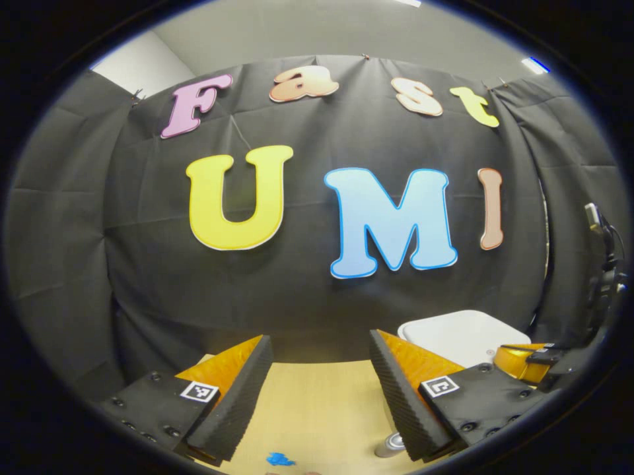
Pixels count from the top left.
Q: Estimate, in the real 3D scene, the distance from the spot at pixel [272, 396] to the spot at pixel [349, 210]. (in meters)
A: 0.669
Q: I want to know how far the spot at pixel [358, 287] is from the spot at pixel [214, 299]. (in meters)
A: 0.456
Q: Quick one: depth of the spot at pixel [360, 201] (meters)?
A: 0.580
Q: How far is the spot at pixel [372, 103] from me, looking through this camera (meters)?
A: 0.594
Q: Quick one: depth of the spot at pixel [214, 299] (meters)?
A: 0.596
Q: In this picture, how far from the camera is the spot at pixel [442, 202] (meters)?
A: 0.545
